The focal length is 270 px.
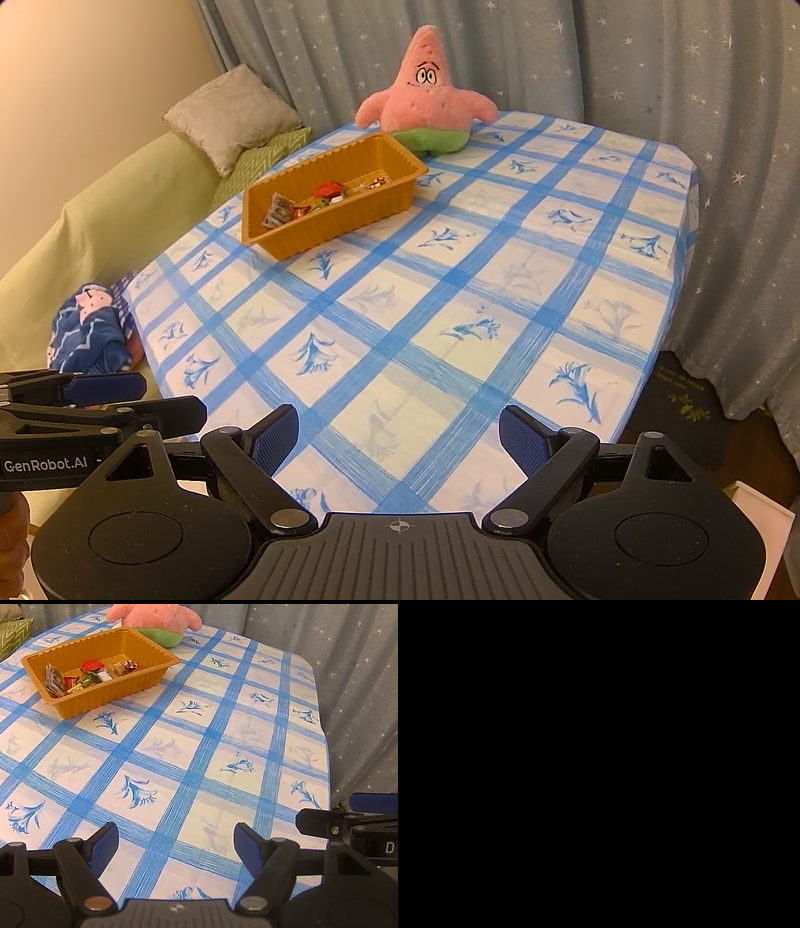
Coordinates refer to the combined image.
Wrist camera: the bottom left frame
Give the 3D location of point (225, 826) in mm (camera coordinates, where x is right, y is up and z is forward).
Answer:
(36, -81, 349)

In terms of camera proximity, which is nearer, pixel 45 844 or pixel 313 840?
pixel 45 844

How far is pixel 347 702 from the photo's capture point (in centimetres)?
94.4

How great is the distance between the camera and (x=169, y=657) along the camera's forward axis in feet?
1.656

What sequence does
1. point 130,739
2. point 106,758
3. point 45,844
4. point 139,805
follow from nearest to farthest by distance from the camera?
point 45,844 → point 139,805 → point 106,758 → point 130,739

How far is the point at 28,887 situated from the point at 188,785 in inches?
12.90

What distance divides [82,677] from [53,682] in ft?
0.294

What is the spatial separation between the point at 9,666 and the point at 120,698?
0.339 m

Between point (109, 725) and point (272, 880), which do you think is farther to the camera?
point (109, 725)

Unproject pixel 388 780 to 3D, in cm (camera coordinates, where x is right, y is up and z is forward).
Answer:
(96.7, -7.5, 109.0)

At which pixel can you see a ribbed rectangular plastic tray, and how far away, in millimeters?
(112,694), 460 millimeters

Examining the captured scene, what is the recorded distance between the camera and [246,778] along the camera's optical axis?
1.353 feet

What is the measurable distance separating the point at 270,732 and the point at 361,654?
65.9 cm

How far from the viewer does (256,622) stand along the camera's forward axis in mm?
859

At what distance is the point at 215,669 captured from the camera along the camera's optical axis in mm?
628

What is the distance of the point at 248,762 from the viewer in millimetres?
436

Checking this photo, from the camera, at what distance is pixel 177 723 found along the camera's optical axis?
47.2 cm

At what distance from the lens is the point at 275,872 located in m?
0.073
